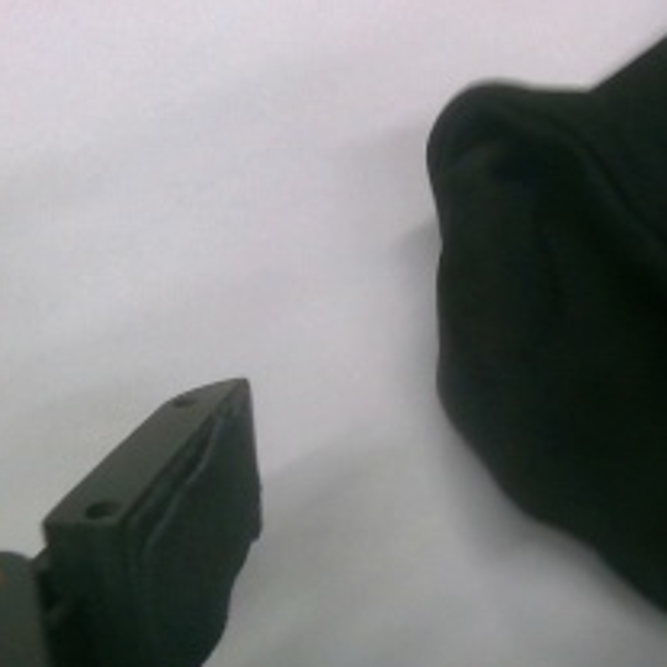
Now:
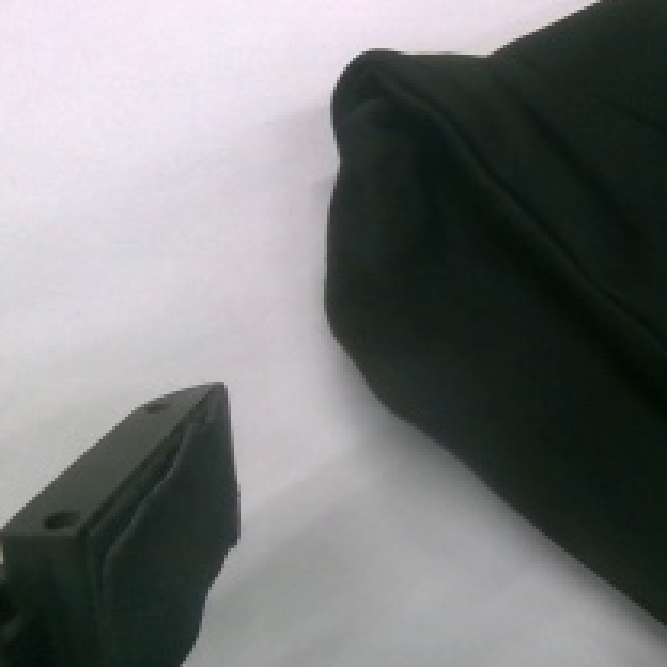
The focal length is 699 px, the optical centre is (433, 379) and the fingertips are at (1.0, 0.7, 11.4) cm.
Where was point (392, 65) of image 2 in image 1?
[512, 98]
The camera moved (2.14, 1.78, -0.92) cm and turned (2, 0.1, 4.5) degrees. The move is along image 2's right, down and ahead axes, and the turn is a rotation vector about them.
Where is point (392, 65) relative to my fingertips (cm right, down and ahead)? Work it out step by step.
In image 1: (512, 98)
Lens distortion: small
With the camera's turn undone = (512, 98) rotated by (-2, -0.1, -4.5) degrees = (489, 121)
Shift in x = 489 - 392 = 97 px
Pixels from centre = 489 - 433 = 56 px
Depth = (focal length * move right - pixels from centre * move ahead) / shift = (699 * 2.14 - 56 * (-0.92)) / 97 = (1495.86 - (-51.52)) / 97 = 1547.38 / 97 = 16.0 cm
Right of the camera = (x - centre x) * depth / focal length = (392 - 433) * 16.0 / 699 = -0.9 cm
Down from the camera = (y - centre y) * depth / focal length = (65 - 379) * 16.0 / 699 = -7.2 cm
Offset = (right, down, depth) - fingertips = (-0.9, -7.2, 16.0) - (1.0, 0.7, 11.4) = (-1.9, -7.9, 4.6) cm
Between the fingers? no
